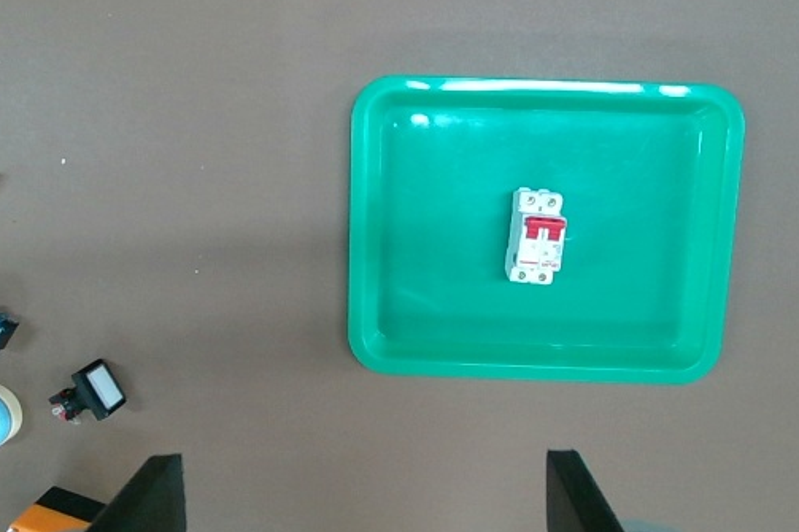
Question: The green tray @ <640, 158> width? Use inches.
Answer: Approx. 13.2 in.

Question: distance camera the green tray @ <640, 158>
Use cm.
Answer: Approx. 54.8 cm.

